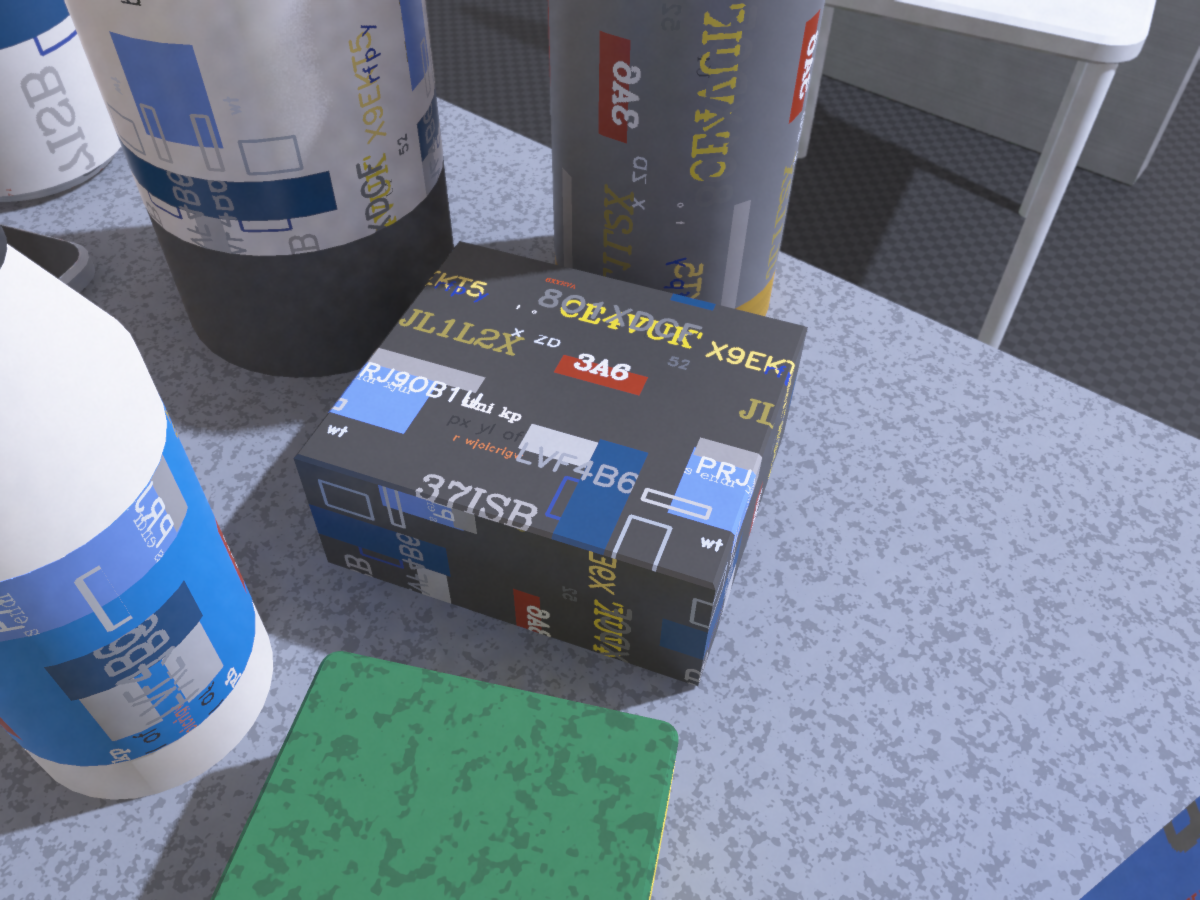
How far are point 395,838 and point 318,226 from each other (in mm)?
139

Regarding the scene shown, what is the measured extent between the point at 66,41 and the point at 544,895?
277mm

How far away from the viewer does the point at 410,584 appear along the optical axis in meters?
0.218

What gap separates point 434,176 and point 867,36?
1718 mm

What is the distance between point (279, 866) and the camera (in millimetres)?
150

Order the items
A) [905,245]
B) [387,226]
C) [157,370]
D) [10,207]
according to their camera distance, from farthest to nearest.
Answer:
[905,245], [10,207], [157,370], [387,226]

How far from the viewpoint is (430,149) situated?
0.806ft

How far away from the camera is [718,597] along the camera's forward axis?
0.623 feet

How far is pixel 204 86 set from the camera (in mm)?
202

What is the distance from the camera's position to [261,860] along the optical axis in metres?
0.150

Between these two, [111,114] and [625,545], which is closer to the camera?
[625,545]

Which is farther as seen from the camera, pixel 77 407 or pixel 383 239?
pixel 383 239

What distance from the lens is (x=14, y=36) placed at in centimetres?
27.8

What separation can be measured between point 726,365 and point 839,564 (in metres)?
0.053

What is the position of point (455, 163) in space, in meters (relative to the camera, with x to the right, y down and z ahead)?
(-0.048, -0.095, 0.330)

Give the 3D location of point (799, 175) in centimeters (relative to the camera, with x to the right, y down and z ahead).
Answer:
(32.7, -45.0, 163.9)

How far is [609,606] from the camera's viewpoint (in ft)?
0.639

